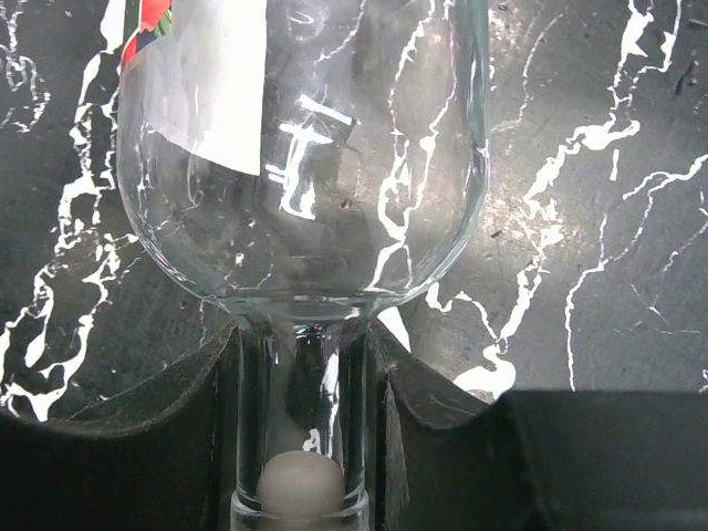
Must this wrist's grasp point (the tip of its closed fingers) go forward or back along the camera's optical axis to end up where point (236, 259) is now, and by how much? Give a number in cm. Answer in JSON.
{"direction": "back", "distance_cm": 4.0}

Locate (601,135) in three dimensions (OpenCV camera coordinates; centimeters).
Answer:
(9.2, -4.8, 18.2)

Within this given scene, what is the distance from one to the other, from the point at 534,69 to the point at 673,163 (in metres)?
0.061

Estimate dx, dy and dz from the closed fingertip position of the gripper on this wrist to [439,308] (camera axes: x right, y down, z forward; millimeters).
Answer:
(48, -3, 39)

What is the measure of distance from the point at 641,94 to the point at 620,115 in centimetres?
1.0

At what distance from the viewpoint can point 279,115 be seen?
0.104 m

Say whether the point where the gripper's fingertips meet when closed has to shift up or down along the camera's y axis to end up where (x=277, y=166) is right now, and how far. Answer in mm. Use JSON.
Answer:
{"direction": "up", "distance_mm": 41}

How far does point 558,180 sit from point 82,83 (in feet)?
0.637

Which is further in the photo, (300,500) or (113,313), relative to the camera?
(113,313)

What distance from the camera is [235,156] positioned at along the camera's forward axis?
105 millimetres

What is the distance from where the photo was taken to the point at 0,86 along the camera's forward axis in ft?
0.637

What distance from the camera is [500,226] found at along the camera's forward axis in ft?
0.608

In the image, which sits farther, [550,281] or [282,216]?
[550,281]

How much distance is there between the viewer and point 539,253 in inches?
7.28

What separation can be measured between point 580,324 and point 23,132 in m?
0.238

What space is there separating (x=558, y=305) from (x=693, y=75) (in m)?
0.097

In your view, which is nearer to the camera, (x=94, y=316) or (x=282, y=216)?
(x=282, y=216)

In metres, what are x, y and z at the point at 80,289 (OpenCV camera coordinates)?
(-0.115, 0.010, 0.195)

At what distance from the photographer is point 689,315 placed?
0.600 feet

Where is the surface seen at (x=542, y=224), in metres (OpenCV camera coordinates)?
(0.071, -0.016, 0.185)

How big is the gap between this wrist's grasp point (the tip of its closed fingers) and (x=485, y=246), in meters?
0.080

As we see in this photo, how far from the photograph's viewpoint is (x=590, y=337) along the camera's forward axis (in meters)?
0.185

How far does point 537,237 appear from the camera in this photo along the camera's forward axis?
18.5 centimetres

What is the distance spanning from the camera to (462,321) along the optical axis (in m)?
0.187

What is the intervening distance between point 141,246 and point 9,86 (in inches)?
3.49
